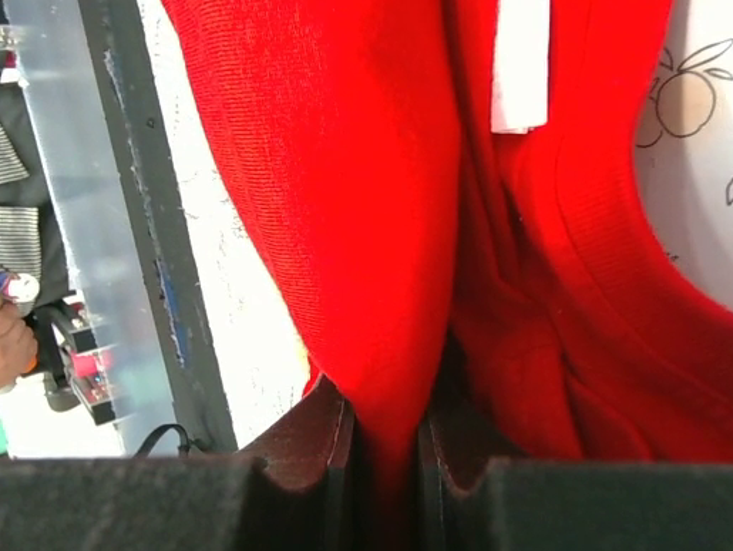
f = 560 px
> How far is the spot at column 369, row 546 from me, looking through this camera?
0.093 meters
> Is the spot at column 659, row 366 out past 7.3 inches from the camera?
no
